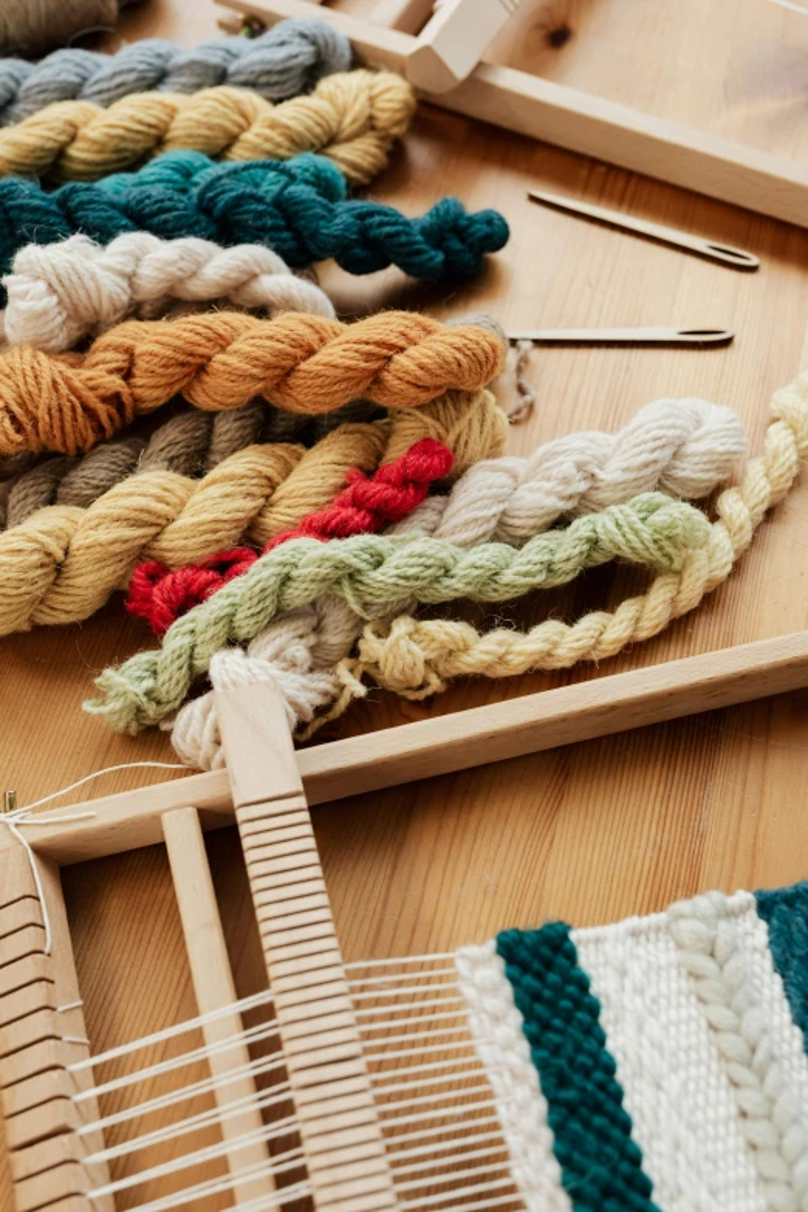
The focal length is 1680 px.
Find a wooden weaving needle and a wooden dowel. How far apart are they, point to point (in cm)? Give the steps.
Wooden weaving needle: pixel (652, 229), depth: about 59.4 cm
Wooden dowel: pixel (215, 994), depth: about 44.8 cm
Gap in the image plane: about 27.3 cm
Depth gap = 59.4 - 44.8 = 14.6 cm
Total distance = sqrt(gap in the image plane^2 + depth gap^2) = sqrt(27.3^2 + 14.6^2) = 31.0 cm
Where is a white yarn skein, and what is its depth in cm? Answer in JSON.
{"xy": [472, 520], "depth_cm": 51.1}
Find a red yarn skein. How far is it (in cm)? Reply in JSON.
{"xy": [322, 525], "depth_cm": 50.7}
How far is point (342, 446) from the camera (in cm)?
52.4
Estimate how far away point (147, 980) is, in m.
0.477
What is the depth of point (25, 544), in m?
0.497
